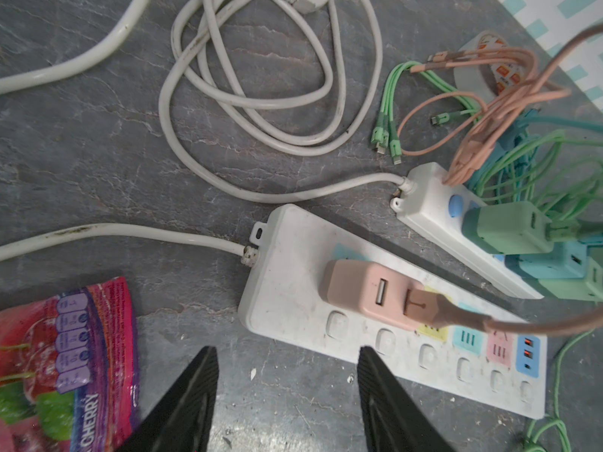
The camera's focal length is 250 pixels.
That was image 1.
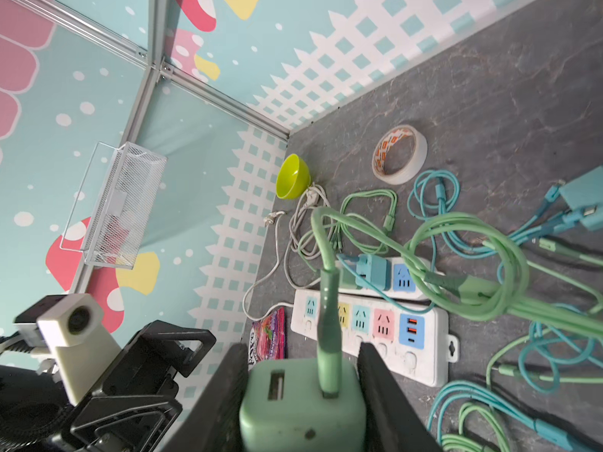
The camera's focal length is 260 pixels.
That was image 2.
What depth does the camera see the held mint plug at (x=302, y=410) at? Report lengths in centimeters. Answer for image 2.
7.2
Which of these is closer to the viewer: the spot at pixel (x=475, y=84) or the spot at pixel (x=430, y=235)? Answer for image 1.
spot at pixel (x=430, y=235)
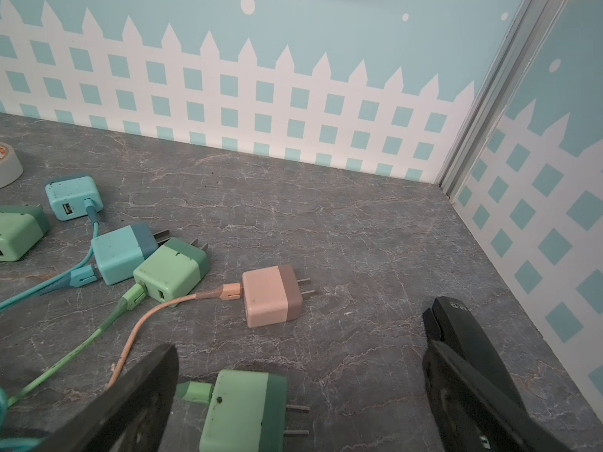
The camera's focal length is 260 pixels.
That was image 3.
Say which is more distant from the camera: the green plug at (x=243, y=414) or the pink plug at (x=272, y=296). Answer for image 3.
pink plug
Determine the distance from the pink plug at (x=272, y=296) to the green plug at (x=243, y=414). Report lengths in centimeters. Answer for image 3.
7.6
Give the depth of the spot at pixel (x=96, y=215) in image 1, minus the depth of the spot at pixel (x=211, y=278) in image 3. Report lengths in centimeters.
-11.3
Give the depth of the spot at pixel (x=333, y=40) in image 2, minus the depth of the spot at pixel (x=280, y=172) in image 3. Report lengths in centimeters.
8.3
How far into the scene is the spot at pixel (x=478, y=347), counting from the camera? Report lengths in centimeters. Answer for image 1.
22.5
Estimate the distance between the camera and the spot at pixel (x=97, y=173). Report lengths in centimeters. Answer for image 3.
34.8
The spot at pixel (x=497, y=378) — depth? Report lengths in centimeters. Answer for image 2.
26.1
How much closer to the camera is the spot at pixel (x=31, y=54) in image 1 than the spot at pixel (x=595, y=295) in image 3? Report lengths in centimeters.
12.1
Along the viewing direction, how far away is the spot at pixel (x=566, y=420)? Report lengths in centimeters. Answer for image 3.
21.1
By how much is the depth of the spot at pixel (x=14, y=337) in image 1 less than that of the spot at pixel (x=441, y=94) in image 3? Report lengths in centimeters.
33.2
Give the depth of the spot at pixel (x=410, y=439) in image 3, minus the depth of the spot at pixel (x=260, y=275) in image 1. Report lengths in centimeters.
2.9
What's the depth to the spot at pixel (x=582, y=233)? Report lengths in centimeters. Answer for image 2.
23.3
